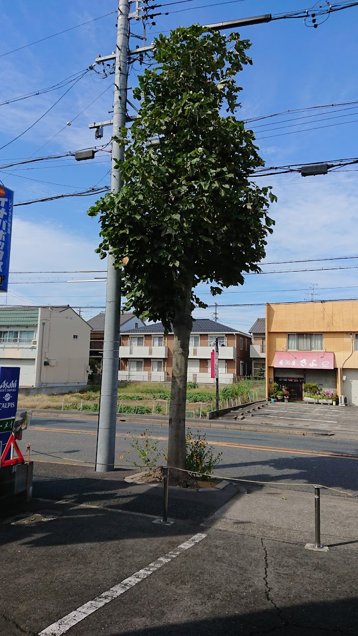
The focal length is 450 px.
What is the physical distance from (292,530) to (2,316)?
42016mm

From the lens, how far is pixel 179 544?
6.01 metres

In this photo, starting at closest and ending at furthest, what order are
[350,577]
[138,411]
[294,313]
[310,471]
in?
[350,577]
[310,471]
[138,411]
[294,313]

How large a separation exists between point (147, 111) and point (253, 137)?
2.21 m

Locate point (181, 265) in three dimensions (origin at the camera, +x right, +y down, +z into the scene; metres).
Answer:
(0.05, -0.96, 8.27)

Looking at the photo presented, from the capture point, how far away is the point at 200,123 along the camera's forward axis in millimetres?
8434

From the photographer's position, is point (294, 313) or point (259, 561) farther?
point (294, 313)

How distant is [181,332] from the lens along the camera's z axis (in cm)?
922

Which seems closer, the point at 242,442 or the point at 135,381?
the point at 242,442

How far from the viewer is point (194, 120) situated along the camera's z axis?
8549 mm

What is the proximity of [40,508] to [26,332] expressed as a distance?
3800cm

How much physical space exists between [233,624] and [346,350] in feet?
107

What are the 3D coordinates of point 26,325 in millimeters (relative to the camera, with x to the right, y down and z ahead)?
(-14574, 708, 43287)

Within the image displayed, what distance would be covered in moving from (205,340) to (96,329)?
63.9 feet

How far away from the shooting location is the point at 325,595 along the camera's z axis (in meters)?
4.69

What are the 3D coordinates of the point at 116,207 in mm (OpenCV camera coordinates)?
(-1128, -2008, 8168)

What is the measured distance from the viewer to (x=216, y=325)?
177ft

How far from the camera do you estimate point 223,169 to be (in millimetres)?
8013

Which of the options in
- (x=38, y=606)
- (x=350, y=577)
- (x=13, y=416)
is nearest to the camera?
(x=38, y=606)

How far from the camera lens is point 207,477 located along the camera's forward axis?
9.27m

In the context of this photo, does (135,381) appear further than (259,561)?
Yes

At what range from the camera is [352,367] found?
33.9m

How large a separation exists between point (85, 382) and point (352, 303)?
29.7 meters
